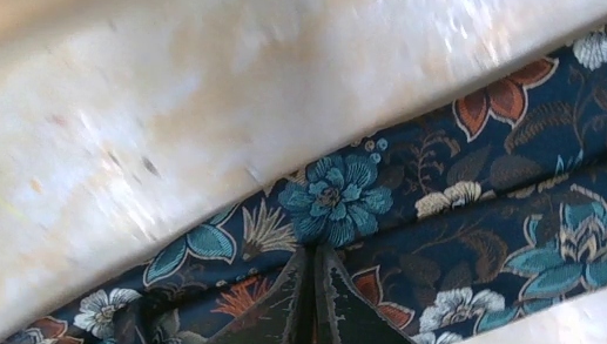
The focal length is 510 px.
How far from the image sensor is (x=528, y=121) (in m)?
0.127

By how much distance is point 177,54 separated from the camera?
5.29 inches

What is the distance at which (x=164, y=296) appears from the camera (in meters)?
0.160

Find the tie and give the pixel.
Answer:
(535, 184)

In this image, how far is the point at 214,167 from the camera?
0.145m

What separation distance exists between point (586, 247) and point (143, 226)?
127 millimetres

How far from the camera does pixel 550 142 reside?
0.128m

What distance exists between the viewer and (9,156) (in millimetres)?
150

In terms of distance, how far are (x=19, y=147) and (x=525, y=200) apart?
5.60 inches

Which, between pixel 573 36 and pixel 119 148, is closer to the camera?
pixel 573 36

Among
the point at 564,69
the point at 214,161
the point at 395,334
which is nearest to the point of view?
the point at 395,334

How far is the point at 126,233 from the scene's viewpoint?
15.5 centimetres

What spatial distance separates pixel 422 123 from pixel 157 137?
7.2 centimetres

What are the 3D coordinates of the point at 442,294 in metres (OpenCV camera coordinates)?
(0.040, 0.035, 0.142)

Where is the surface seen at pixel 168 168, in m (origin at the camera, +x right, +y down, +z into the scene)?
(-0.038, -0.001, 0.146)

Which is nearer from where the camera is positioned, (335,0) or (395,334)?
(395,334)

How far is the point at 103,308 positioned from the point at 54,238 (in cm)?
2.7

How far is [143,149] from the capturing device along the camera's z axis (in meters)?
0.145
